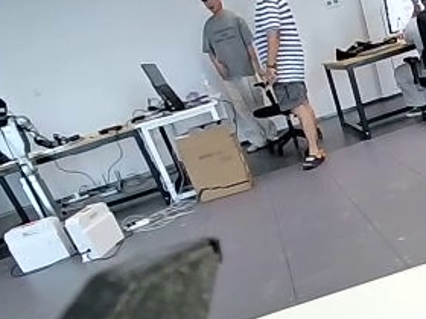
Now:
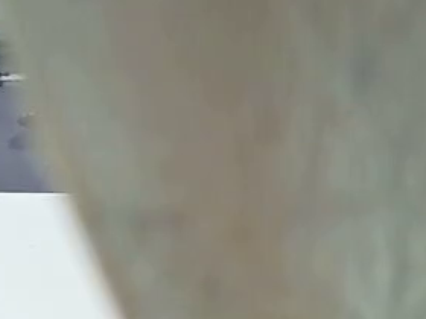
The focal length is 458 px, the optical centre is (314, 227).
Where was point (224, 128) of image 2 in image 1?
out of view
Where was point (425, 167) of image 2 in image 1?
out of view
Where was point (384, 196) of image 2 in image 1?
out of view
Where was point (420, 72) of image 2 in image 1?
out of view
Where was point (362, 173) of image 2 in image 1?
out of view
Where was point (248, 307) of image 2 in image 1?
out of view
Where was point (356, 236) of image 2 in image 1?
out of view
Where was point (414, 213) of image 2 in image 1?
out of view
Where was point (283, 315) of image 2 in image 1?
out of view
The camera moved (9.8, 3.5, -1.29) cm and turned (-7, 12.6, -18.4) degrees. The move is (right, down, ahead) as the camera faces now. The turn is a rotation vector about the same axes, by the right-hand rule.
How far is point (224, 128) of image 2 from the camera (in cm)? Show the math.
Match in image 1: out of view, so can't triangulate
Depth by eye ≈ 4.5 cm
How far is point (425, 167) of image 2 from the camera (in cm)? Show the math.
Match in image 1: out of view, so can't triangulate
Depth by eye ≈ 4.6 cm
